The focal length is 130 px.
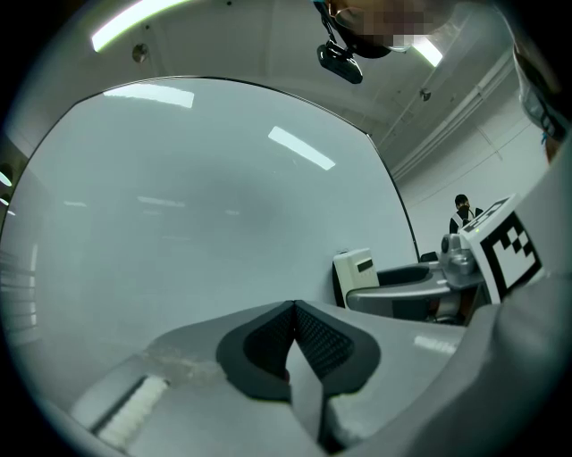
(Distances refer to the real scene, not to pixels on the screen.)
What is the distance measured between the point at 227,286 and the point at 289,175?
187mm

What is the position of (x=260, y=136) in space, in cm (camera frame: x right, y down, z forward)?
(-5.1, -18.0, 22.8)

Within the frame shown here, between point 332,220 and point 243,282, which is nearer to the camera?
point 243,282

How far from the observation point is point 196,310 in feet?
0.376

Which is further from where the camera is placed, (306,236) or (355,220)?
(355,220)

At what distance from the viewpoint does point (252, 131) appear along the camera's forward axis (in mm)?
225

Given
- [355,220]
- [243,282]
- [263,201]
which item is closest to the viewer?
[243,282]

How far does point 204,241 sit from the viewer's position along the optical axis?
0.140 m

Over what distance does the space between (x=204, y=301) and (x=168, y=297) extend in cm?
4.1

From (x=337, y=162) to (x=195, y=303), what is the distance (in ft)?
1.192

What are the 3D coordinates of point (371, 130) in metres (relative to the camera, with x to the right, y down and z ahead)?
(1.521, -1.780, 1.877)

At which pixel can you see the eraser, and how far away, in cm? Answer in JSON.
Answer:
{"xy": [357, 271], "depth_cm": 13.4}

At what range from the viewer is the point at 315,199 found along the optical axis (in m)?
0.221

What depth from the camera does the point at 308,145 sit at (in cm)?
27.1

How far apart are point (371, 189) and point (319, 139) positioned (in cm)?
18.4

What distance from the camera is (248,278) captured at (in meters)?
0.145

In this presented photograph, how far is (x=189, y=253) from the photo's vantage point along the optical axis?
0.428ft

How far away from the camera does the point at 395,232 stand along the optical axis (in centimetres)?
29.4

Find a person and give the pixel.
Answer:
[462, 211]
